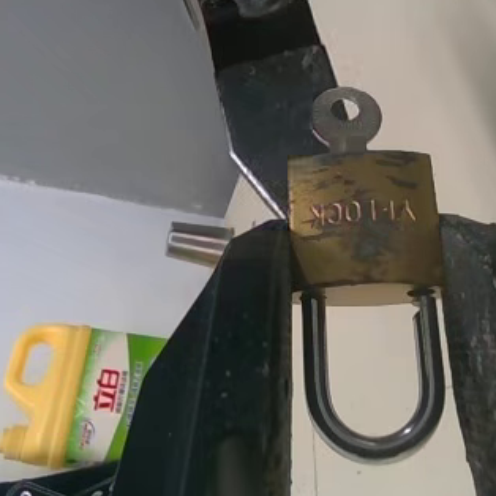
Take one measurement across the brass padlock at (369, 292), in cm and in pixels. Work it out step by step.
True size: about 6.6 cm
Edge pixels: (354, 89), (383, 460)
Size in pixels = sqrt((383 - 354)^2 + (460 - 89)^2) = 372 px
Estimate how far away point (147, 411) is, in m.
0.06
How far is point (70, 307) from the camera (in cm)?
79.2
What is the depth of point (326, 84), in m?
0.14
